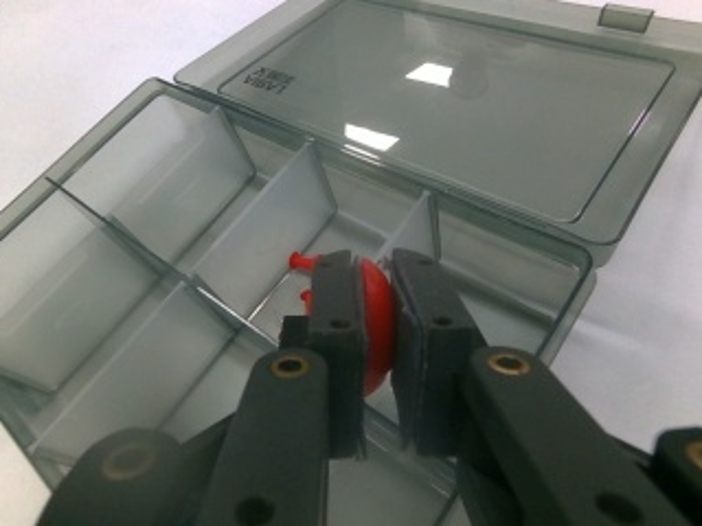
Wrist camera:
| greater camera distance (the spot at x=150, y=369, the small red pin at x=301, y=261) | small red pin at x=301, y=261 |
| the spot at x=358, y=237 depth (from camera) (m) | 0.190 |
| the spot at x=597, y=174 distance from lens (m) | 0.181 |
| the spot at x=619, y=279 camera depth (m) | 0.161 |
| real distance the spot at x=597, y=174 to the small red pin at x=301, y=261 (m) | 0.115 |
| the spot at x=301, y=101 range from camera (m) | 0.236 |
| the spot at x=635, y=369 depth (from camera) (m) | 0.146 |
